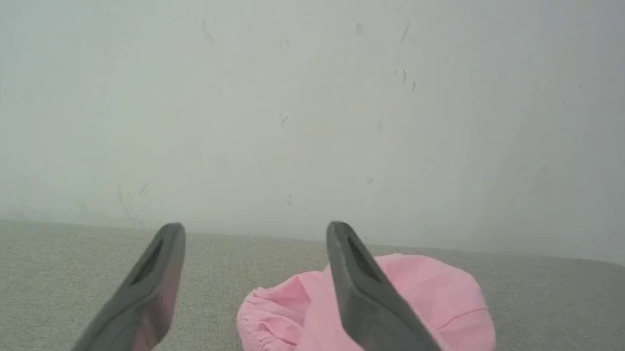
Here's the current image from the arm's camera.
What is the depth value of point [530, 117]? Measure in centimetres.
The camera is 60.9 cm from point [530, 117].
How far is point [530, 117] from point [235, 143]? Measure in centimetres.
I get 46.0 cm.
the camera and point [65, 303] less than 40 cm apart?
yes
